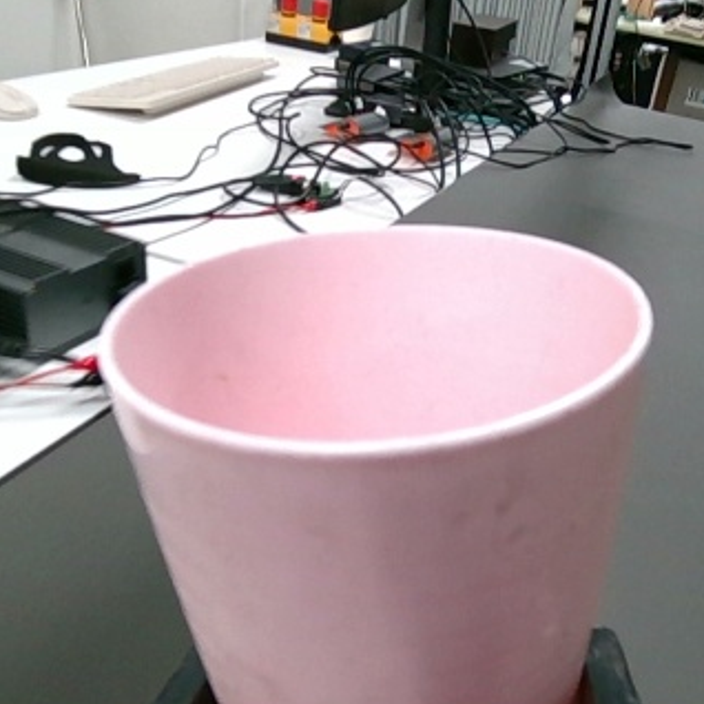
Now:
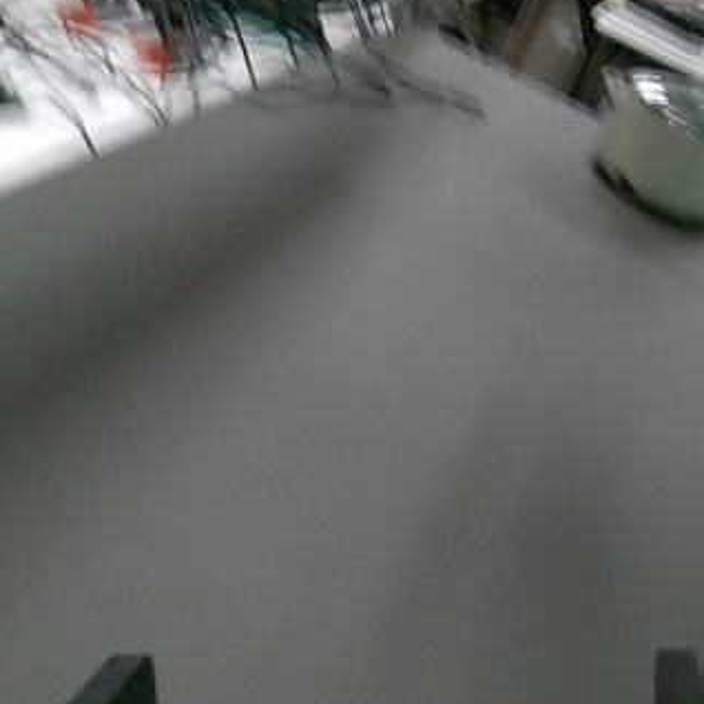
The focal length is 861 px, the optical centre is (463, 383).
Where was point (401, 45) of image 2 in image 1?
[590, 108]
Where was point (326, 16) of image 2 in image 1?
[525, 95]
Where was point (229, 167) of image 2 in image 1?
[514, 212]
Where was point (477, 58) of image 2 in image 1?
[654, 111]
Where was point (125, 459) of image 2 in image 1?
hidden
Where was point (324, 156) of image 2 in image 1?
[582, 194]
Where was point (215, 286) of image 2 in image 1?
hidden
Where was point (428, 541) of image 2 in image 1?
out of view
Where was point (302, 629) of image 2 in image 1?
out of view
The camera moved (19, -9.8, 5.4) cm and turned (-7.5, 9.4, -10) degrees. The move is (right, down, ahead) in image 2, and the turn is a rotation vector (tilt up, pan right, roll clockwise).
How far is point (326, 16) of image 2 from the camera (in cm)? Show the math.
In image 1: (525, 95)
Lens distortion: small
With the camera's turn undone = (525, 95) rotated by (7.5, -9.4, 10) degrees = (445, -32)
Parallax in x = 445 - 326 = 119 px
Pixels from centre = 445 - 463 = -18 px
Depth = (focal length * move right - pixels from centre * move ahead) / parallax = (861 * 19 - (-18) * 5.4) / 119 = (16359 - (-97.2)) / 119 = 16456.2 / 119 = 138.3 cm
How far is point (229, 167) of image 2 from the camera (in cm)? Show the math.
In image 1: (514, 212)
Lens distortion: small
With the camera's turn undone = (514, 212) rotated by (7.5, -9.4, 10) degrees = (412, 91)
Parallax in x = 412 - 229 = 183 px
Pixels from centre = 412 - 463 = -51 px
Depth = (focal length * move right - pixels from centre * move ahead) / parallax = (861 * 19 - (-51) * 5.4) / 183 = (16359 - (-275.4)) / 183 = 16634.4 / 183 = 90.9 cm
